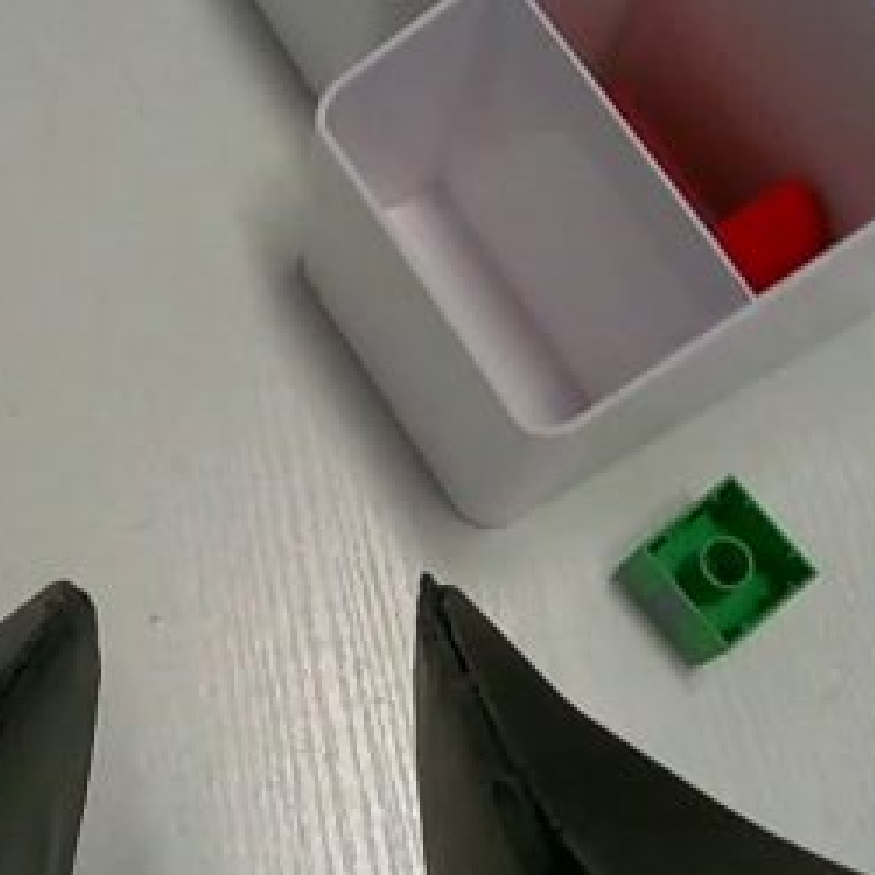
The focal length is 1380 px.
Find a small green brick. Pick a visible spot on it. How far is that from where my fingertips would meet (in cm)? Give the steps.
Where the fingertips would meet: at (254, 618), depth ≈ 14.9 cm
Small green brick: at (719, 568), depth ≈ 34.1 cm
Forward = object depth − fingertip depth = 34.1 − 14.9 = 19.2 cm
Right of the fingertips ≈ 10.7 cm
Down from the fingertips ≈ 0.9 cm
Distance = √(forward² + right² + down²) = √(19.2² + 10.7² + 0.9²) = 22.0 cm
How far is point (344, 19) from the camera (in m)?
0.341
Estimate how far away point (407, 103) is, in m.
0.326
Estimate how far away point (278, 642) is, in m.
0.335
